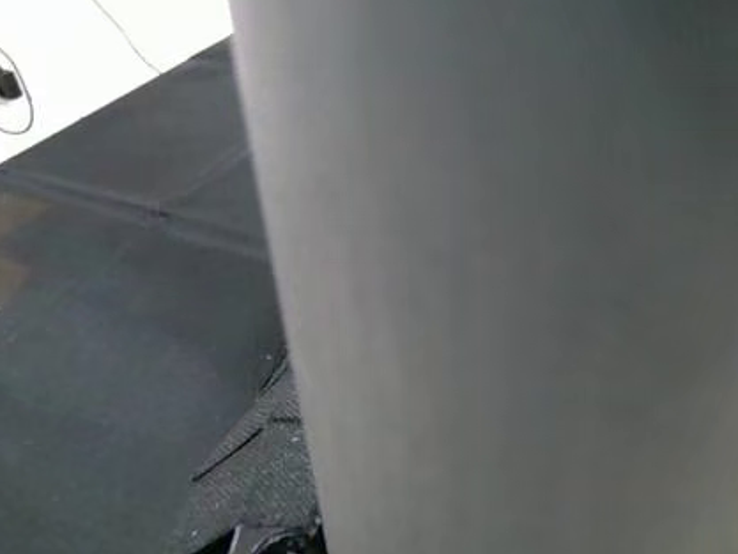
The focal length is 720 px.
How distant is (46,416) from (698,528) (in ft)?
1.08

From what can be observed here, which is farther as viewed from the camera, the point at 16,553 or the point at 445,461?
the point at 16,553

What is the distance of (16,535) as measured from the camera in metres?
0.29

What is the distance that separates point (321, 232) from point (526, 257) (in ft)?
0.05

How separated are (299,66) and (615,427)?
3.0 centimetres

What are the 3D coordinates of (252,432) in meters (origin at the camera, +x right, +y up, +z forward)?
(-0.012, -0.016, 0.078)

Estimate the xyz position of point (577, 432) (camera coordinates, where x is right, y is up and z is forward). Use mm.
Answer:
(14, -10, 46)

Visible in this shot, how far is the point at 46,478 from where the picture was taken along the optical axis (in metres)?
0.31

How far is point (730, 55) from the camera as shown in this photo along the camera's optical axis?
3.3 cm

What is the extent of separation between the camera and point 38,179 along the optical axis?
49.5cm

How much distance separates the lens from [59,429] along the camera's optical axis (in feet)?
1.08

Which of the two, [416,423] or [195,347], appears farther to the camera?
[195,347]

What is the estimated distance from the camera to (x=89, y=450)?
1.042 feet

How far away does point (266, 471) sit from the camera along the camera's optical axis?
0.07 meters

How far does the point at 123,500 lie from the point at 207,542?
0.831ft

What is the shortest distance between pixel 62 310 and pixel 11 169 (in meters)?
0.17

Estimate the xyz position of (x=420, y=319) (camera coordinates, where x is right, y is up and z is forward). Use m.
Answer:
(0.003, -0.003, 0.046)

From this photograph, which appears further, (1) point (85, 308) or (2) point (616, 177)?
(1) point (85, 308)

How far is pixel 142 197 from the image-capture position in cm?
47.3

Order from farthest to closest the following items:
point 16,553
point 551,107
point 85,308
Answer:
point 85,308, point 16,553, point 551,107

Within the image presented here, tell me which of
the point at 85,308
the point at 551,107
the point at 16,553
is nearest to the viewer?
the point at 551,107

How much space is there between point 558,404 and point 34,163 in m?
0.53

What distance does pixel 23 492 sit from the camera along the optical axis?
304 millimetres
